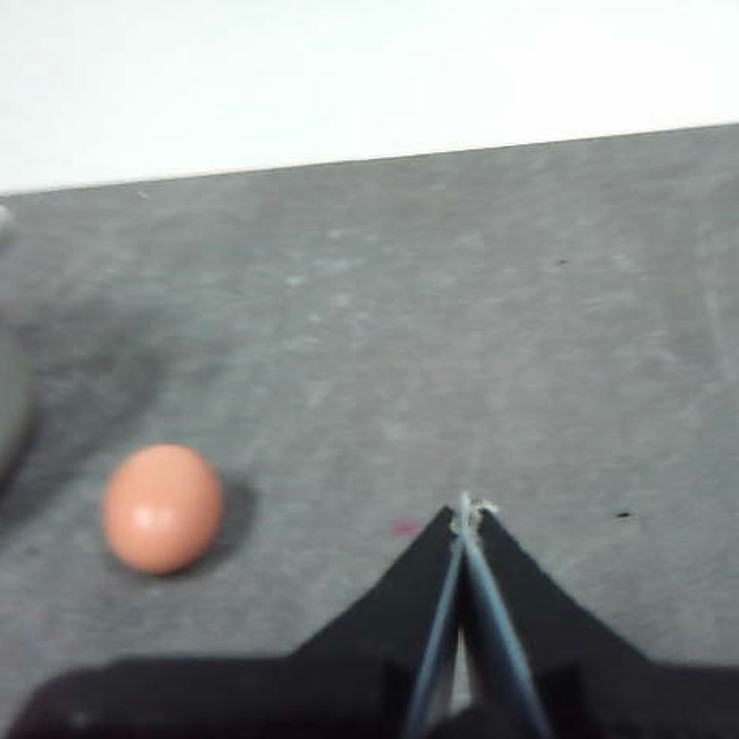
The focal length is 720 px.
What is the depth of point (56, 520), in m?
0.32
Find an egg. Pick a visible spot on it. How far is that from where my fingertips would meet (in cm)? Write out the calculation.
Where the fingertips would meet: pixel (470, 521), depth ≈ 13.4 cm
Egg: pixel (161, 507), depth ≈ 27.2 cm
Ahead = object depth - fingertip depth = 27.2 - 13.4 = 13.8 cm
Right of the fingertips ≈ -11.6 cm
Down from the fingertips ≈ 2.1 cm
Total distance = √(ahead² + right² + down²) = √(13.8² + (-11.6)² + 2.1²) = 18.1 cm
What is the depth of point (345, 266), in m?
0.52
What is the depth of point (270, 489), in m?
0.33
